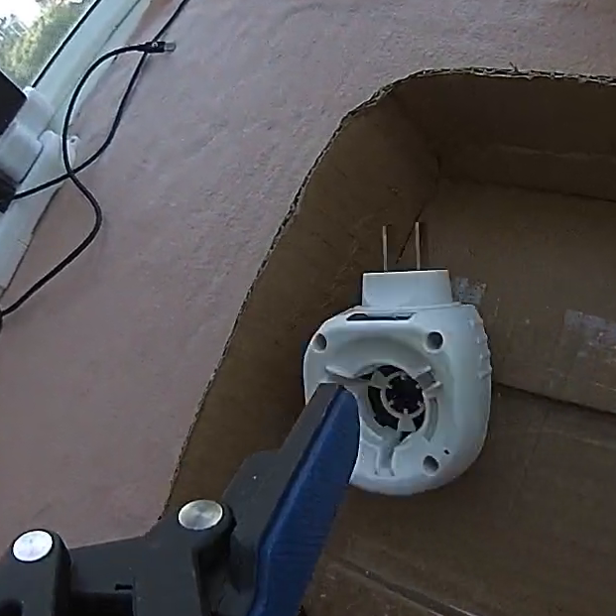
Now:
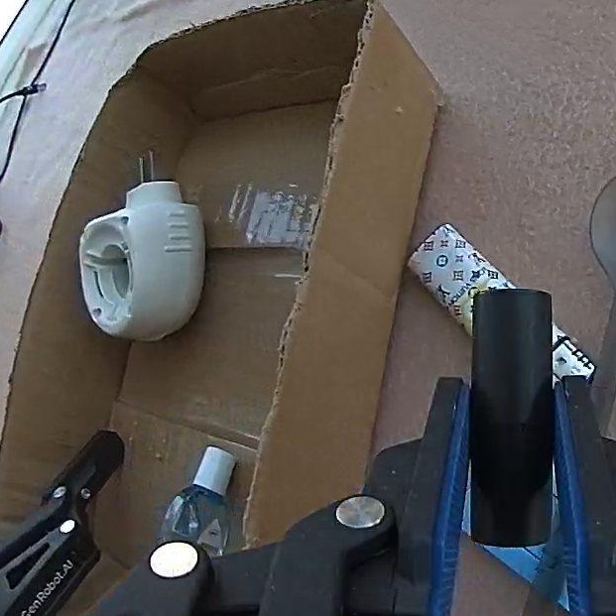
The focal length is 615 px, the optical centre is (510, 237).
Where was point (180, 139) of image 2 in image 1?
[419, 197]
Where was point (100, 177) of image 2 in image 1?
[313, 237]
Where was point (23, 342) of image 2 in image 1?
[185, 474]
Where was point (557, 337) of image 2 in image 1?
out of view
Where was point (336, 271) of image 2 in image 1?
out of view
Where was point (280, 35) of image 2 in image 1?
out of view
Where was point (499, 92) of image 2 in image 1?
out of view
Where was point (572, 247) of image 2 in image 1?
out of view
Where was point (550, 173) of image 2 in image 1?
out of view
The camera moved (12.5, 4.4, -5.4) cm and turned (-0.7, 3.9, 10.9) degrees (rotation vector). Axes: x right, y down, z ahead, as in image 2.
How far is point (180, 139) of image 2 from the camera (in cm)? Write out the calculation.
In image 1: (419, 197)
Lens distortion: too large to triangulate
Depth by eye ≈ 30.0 cm
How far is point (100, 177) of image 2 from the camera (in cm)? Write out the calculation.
In image 1: (313, 237)
Lens distortion: too large to triangulate
Depth by eye ≈ 25.6 cm
